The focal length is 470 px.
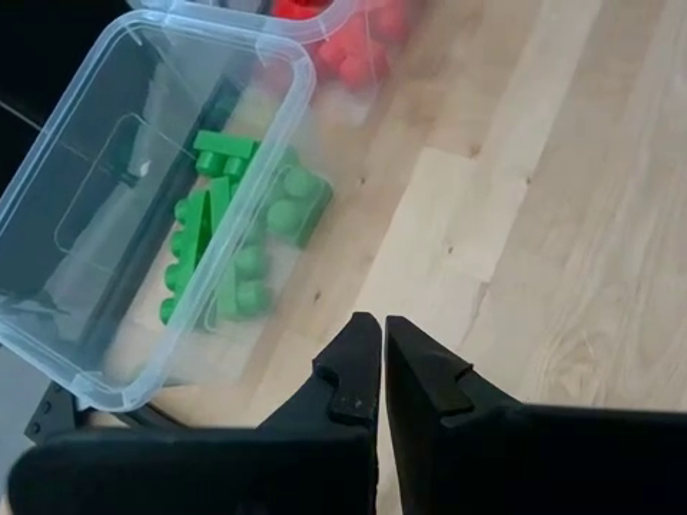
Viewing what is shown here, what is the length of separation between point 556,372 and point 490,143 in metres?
0.193

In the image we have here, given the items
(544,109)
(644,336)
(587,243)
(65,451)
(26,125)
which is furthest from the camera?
(26,125)

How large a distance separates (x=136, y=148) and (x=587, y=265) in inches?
15.29

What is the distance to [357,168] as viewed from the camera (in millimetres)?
430

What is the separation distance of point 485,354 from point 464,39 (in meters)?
0.290

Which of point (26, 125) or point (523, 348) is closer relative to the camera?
point (523, 348)

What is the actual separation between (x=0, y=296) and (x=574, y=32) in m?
0.519

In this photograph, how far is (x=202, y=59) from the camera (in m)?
0.368

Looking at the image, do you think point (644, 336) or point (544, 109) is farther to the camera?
point (544, 109)

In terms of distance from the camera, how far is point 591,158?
375 millimetres

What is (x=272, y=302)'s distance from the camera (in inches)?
16.10

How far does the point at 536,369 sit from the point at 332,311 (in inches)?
6.44

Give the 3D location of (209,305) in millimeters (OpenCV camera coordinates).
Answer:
(-84, 30, 288)

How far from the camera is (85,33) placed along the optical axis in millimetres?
1350

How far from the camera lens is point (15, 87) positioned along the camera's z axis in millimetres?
1232

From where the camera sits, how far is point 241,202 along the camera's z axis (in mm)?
279

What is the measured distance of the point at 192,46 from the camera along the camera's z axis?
13.94 inches

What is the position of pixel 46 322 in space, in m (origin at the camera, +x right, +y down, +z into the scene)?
(-0.252, 0.055, 0.380)

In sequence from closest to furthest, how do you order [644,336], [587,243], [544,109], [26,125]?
[644,336] → [587,243] → [544,109] → [26,125]

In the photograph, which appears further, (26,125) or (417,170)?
(26,125)

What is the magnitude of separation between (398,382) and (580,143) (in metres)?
0.368

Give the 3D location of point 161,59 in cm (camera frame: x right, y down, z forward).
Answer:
(-15.4, -16.8, 38.6)

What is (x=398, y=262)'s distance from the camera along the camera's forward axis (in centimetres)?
39.3
